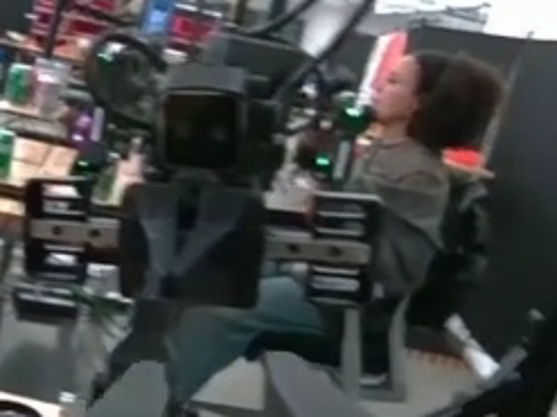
**Question:** the depth at pixel <30, 208>?
(A) 0.9 feet (B) 1.8 feet (C) 1.2 feet (D) 0.6 feet
**Answer:** (C)

**Question:** If you measured from the camera, how much farther would pixel <30, 152> be than pixel <280, 382>?
(A) 6.8 feet (B) 14.8 feet (C) 3.2 feet (D) 1.5 feet
**Answer:** (A)

**Question:** Hey, which is nearer the camera, pixel <7, 386> or pixel <540, 129>?
(A) pixel <540, 129> (B) pixel <7, 386>
**Answer:** (B)

**Question:** More than 16 feet between the camera and pixel <41, 350>?
(A) Yes (B) No
**Answer:** (B)

**Question:** What's the camera depth reading for pixel <515, 271>?
(A) 17.9 feet (B) 12.5 feet
**Answer:** (B)

